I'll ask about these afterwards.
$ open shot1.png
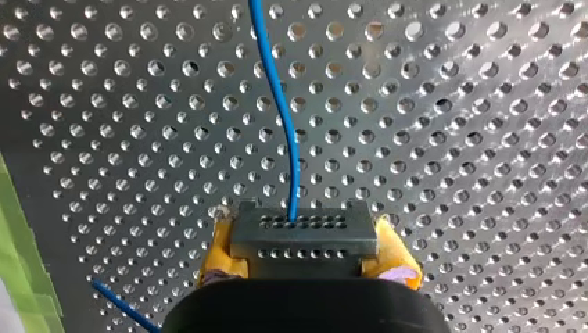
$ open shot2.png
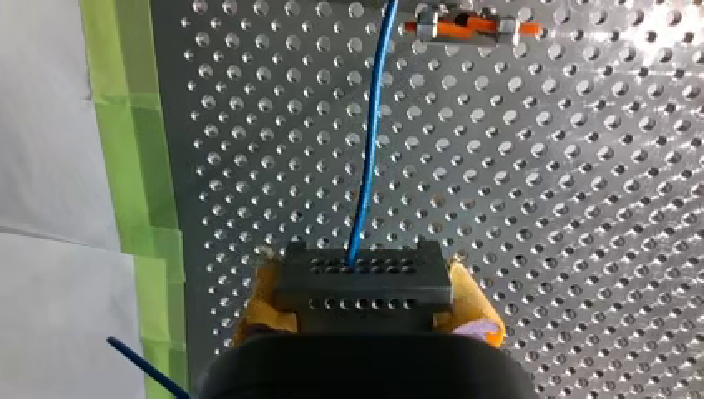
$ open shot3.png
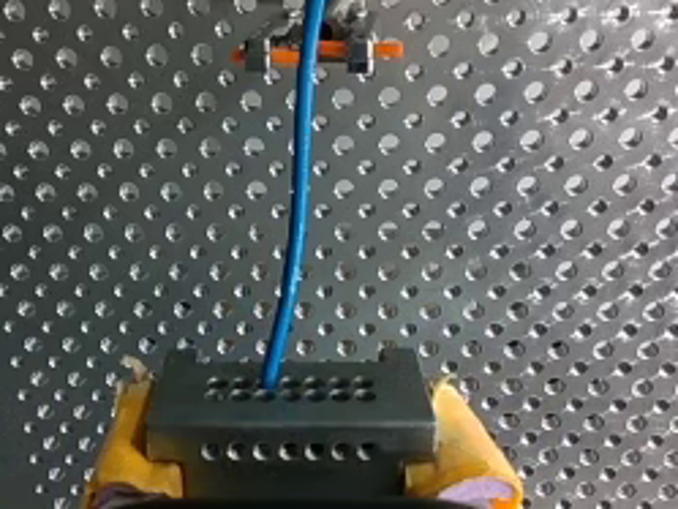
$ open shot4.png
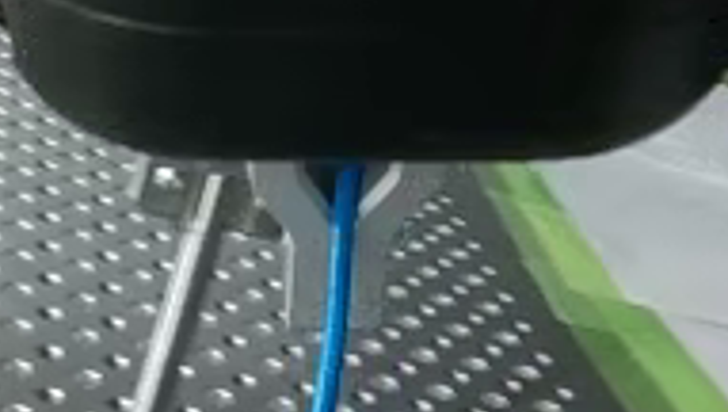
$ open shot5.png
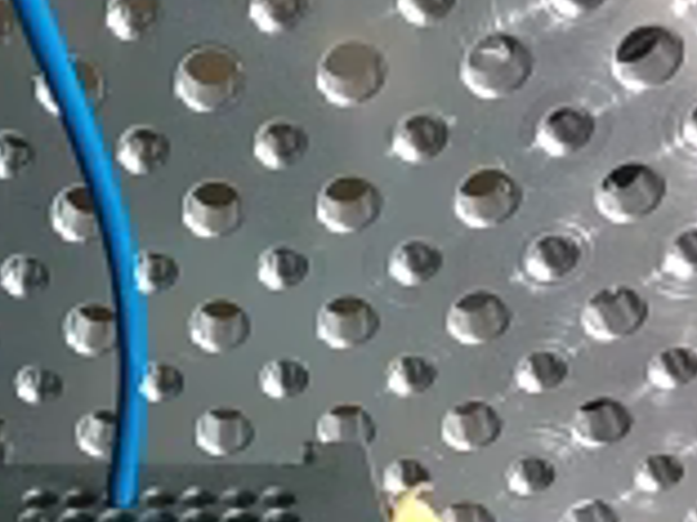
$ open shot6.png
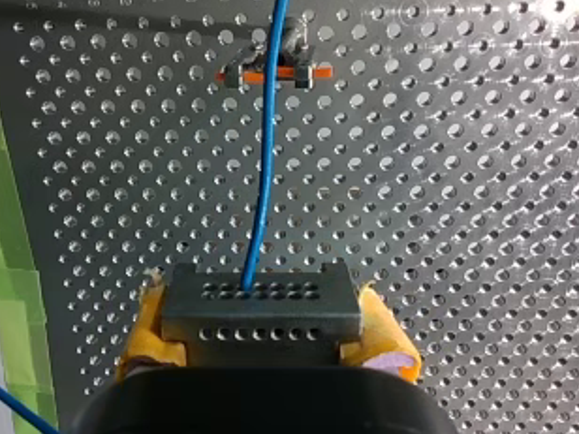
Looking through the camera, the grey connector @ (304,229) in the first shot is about 13 cm away.
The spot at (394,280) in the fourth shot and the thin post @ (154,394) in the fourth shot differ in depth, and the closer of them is the thin post @ (154,394) in the fourth shot.
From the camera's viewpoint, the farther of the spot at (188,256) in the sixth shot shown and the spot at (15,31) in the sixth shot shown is the spot at (188,256) in the sixth shot shown.
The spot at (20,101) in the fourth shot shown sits 47 cm from the camera.
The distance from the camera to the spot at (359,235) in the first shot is 12 cm.
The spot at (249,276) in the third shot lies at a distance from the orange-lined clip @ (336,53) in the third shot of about 21 cm.
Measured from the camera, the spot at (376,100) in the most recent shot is 36 cm away.
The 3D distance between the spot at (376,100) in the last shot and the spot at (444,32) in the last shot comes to 5 cm.
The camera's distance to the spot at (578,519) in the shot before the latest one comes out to 24 cm.
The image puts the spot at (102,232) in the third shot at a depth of 38 cm.
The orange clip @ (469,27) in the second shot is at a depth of 15 cm.
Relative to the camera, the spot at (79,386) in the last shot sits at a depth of 45 cm.
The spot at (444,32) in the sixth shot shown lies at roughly 34 cm from the camera.
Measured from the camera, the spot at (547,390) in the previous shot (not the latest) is 22 cm away.
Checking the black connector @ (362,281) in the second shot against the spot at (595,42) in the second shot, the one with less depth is the black connector @ (362,281) in the second shot.
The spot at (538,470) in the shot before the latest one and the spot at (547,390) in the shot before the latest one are 2 cm apart.
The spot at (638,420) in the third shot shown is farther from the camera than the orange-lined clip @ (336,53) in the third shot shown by 22 cm.
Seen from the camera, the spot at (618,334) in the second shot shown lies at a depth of 36 cm.
